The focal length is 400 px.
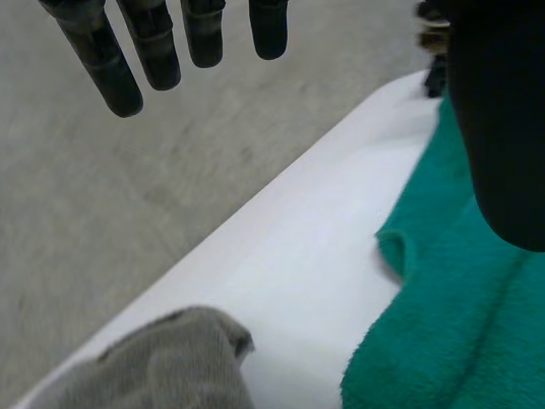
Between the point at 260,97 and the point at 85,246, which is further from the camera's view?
the point at 260,97

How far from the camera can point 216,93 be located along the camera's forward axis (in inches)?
28.12

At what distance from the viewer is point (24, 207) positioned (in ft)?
1.786

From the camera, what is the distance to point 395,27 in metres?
1.014

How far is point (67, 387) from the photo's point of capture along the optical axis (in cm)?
34.7

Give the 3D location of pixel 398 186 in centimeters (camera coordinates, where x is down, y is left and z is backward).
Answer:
(-2.1, -14.5, -45.7)

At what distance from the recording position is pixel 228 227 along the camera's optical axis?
67.6 centimetres

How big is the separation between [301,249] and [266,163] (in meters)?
0.349

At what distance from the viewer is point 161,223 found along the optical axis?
0.653m

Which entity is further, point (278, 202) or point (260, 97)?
point (260, 97)

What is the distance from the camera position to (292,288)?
0.395m

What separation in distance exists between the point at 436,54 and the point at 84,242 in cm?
60.7

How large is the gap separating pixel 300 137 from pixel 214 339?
0.572 metres

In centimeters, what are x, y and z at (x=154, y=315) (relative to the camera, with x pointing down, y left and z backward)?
(14.6, 15.5, -52.7)

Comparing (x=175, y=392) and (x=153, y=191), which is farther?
(x=153, y=191)

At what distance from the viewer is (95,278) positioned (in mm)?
593

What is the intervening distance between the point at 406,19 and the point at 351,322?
982 millimetres
